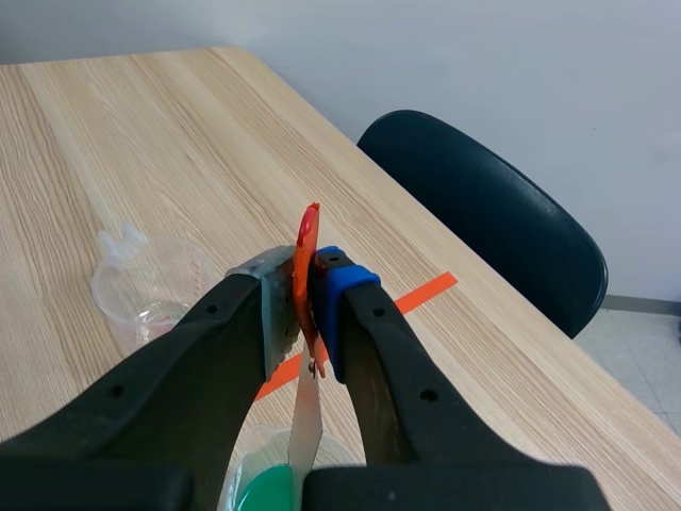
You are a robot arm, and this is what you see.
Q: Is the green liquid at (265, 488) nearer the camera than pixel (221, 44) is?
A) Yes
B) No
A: A)
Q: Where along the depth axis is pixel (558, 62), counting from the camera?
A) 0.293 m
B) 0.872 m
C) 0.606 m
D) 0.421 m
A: B)
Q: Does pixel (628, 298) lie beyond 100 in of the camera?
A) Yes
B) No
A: B)
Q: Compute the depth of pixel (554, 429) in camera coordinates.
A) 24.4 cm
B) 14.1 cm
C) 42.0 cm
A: C)
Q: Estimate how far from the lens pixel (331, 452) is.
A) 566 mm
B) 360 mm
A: B)
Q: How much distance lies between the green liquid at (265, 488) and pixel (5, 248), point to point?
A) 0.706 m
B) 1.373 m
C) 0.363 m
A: C)
